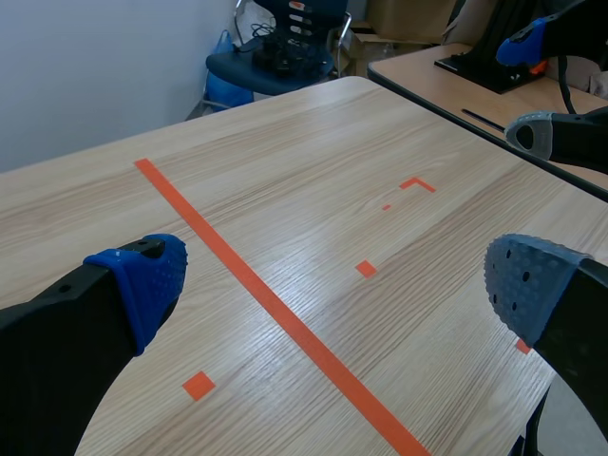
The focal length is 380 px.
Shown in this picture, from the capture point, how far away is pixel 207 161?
20.80 inches

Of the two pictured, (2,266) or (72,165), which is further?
(72,165)

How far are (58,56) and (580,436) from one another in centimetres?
134.9

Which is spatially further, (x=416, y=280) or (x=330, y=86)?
(x=330, y=86)

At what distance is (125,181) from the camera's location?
0.477 metres

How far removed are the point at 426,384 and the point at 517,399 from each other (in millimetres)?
85

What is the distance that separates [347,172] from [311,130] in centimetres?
11.9

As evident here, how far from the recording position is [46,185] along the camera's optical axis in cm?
45.3

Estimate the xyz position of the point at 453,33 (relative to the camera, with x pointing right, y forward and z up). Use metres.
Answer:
(0.462, 1.167, 0.636)

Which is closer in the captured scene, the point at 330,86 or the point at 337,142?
the point at 337,142

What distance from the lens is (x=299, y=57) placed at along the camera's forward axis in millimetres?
1565

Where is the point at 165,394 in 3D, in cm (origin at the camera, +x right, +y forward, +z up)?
(-11.6, 30.4, -13.1)

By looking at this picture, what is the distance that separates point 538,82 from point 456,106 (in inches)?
14.05

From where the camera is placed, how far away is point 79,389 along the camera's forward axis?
73 millimetres

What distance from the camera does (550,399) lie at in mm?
342

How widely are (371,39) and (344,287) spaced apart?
2.151 m

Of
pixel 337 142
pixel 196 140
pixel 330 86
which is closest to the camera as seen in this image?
pixel 196 140

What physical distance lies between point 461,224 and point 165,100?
139.4 centimetres

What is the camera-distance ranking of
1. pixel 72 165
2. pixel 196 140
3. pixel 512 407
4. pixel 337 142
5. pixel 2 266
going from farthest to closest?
pixel 337 142 → pixel 196 140 → pixel 72 165 → pixel 2 266 → pixel 512 407

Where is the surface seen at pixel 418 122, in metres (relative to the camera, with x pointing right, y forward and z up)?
(0.209, 0.701, 0.213)

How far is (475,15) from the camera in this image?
1099 mm

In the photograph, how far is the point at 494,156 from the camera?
65.2cm

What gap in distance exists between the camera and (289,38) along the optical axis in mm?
1697
